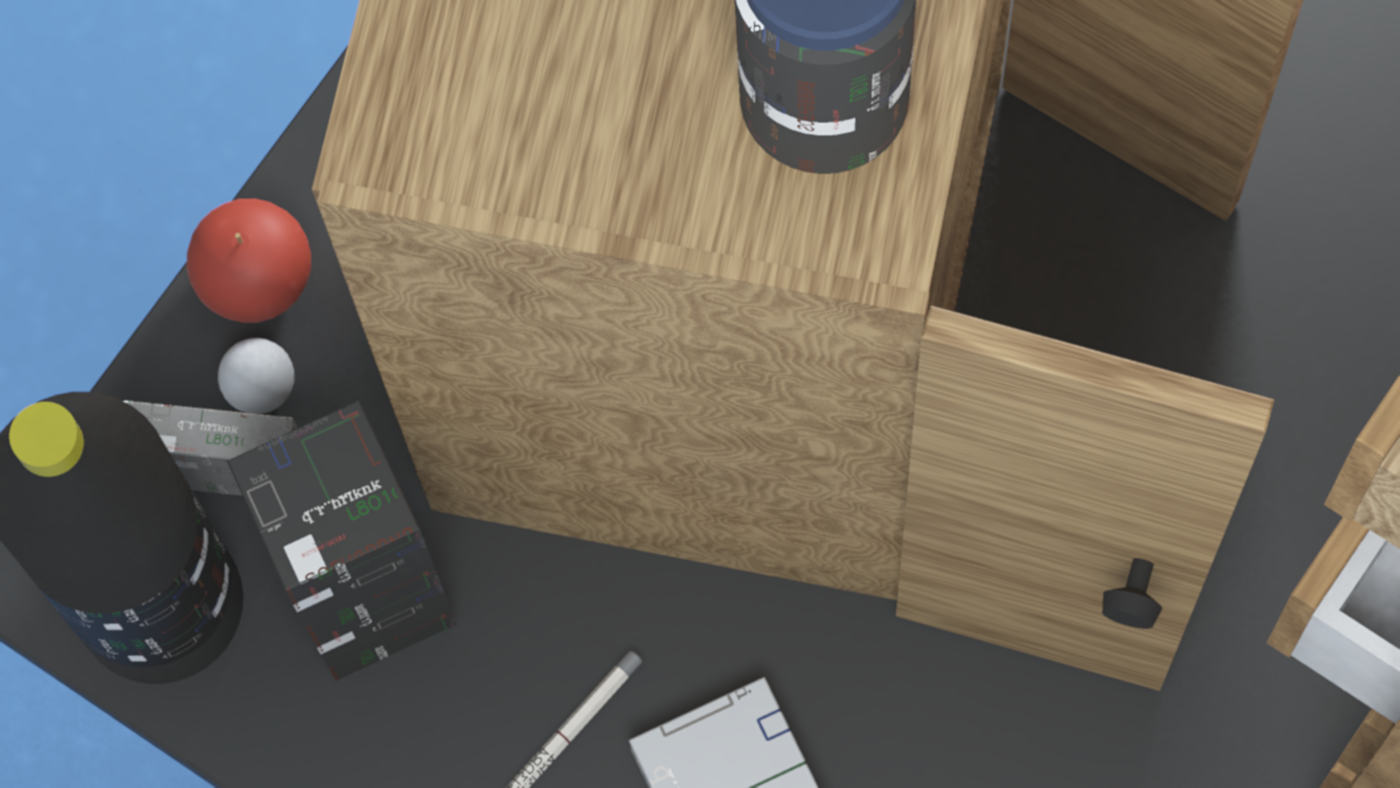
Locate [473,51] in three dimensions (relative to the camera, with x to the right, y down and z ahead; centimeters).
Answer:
(-9.3, -14.0, 153.7)

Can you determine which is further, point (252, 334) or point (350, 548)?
point (252, 334)

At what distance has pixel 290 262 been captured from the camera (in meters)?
1.964

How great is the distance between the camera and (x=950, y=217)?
69.15 inches

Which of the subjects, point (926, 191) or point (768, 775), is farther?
point (768, 775)

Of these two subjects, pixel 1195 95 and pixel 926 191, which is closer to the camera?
pixel 926 191

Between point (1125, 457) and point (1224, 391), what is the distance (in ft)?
0.300

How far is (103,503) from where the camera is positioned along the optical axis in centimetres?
170.5

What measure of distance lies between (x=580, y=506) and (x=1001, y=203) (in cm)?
29.5

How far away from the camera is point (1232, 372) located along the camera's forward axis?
198.3 centimetres

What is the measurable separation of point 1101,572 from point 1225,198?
1.011 ft

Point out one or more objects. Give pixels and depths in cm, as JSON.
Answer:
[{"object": "box", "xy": [343, 540], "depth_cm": 176.8}]

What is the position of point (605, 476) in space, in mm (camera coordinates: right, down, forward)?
(-46, 40, 1836)

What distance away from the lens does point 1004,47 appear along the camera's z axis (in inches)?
77.76

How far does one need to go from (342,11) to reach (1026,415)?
1.495 meters

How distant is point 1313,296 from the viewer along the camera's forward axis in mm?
1994

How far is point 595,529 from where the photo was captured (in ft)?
6.370

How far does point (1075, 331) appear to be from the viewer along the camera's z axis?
199.3cm
